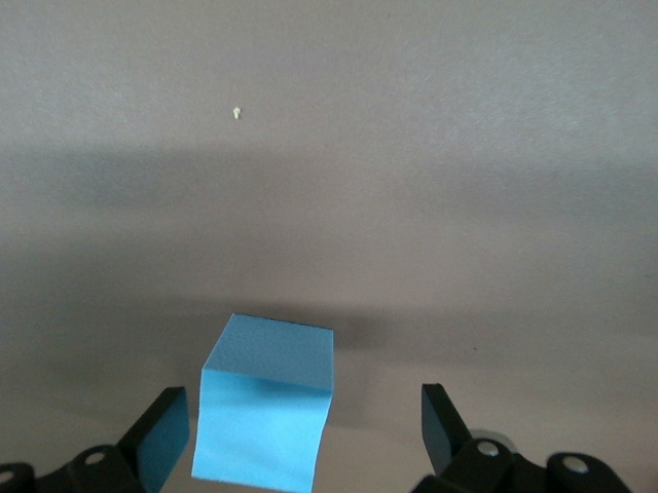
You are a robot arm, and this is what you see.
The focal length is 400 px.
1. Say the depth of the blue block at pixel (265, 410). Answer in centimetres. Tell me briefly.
I'd estimate 17.1 centimetres.
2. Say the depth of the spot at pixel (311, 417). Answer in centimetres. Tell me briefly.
I'd estimate 17.2 centimetres.
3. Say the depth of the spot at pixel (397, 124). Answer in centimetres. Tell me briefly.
I'd estimate 20.6 centimetres.
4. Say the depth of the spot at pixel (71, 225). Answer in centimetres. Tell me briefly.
I'd estimate 21.8 centimetres.
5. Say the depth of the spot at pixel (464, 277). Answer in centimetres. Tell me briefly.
I'd estimate 22.8 centimetres.
